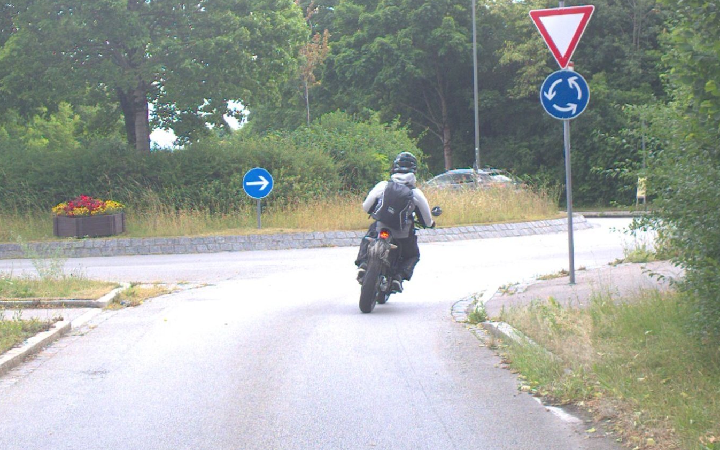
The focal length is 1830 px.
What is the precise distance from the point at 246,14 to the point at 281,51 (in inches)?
48.8

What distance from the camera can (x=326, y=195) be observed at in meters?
38.7

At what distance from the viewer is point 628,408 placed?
461 inches

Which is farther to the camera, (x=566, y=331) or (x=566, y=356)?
(x=566, y=331)

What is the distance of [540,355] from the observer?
13794mm

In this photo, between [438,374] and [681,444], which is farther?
[438,374]

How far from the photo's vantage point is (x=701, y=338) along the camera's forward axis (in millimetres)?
14830

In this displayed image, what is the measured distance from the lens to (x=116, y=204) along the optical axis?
35.0m

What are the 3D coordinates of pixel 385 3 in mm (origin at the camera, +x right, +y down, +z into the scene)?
(965, -8211, 68334)

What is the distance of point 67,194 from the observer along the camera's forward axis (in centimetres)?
3770

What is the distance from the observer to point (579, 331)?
16.5m

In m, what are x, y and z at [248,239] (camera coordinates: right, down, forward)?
(-2.08, 0.27, 34.07)

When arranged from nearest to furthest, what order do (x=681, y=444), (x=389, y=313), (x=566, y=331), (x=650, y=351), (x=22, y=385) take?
1. (x=681, y=444)
2. (x=22, y=385)
3. (x=650, y=351)
4. (x=566, y=331)
5. (x=389, y=313)

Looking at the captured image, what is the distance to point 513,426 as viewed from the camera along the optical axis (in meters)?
11.3

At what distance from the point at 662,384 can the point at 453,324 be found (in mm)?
5512

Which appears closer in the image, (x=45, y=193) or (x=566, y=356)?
(x=566, y=356)

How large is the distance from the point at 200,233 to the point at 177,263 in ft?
10.2

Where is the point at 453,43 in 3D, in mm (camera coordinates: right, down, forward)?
(3292, -6344, 64454)

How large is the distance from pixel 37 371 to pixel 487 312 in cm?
700

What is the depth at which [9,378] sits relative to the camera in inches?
518

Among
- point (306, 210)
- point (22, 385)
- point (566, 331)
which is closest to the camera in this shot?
point (22, 385)

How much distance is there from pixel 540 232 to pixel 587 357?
2358 cm

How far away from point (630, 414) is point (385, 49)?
55.0m
